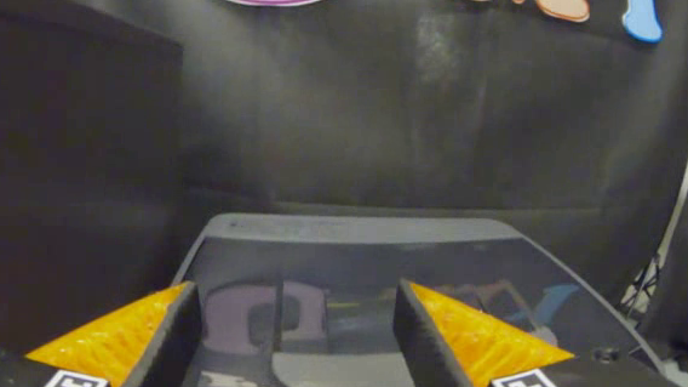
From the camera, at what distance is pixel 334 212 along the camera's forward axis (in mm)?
569

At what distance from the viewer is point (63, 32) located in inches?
5.04

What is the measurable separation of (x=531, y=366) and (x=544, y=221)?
62.4 centimetres

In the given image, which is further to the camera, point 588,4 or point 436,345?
point 588,4

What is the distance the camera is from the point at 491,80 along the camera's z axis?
0.535 meters

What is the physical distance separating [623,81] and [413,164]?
46.4cm

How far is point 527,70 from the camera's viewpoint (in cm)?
54.1

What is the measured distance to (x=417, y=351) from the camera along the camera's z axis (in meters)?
0.121

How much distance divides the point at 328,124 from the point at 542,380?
1.563 ft

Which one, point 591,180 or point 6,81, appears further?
point 591,180

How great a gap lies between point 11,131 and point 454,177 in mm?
552

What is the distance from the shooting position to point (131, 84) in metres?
0.225

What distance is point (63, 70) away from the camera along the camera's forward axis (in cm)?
13.7

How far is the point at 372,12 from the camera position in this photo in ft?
1.554

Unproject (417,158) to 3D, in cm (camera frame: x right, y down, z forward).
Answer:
(10.5, -5.5, 55.8)

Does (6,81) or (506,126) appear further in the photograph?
(506,126)

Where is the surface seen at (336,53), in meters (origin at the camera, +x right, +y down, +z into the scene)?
(-0.008, -0.207, 0.488)
